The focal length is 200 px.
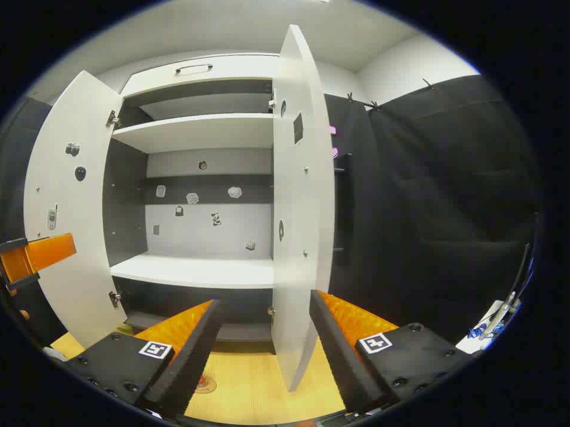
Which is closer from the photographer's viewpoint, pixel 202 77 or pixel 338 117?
pixel 202 77

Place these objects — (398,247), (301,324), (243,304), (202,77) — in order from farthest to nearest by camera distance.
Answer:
1. (398,247)
2. (243,304)
3. (202,77)
4. (301,324)

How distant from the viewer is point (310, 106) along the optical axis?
18.3 centimetres

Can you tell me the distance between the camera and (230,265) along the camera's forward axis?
56.7cm

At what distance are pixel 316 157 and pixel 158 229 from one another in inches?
28.97

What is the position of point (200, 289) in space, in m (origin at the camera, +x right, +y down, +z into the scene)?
(-0.358, 0.381, 0.713)

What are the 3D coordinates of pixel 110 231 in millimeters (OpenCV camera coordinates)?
(-516, 59, 390)

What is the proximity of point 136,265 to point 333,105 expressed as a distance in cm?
130.3

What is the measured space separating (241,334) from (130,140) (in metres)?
0.82

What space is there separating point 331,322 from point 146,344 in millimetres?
106

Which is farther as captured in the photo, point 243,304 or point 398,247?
point 398,247

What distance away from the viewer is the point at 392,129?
2.903 feet

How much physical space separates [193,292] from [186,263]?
0.820ft

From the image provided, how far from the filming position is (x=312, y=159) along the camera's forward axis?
7.69 inches

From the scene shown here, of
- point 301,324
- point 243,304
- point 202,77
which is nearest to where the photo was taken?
point 301,324

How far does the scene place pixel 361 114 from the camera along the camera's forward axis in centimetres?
98.2

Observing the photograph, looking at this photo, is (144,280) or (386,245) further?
(386,245)

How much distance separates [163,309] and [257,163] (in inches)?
29.80

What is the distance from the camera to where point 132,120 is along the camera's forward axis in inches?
16.39

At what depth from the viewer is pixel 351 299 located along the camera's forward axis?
96.9cm

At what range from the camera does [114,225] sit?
1.348 ft

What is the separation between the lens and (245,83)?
17.11 inches

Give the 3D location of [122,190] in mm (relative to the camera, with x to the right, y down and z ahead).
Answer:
(-531, -95, 454)
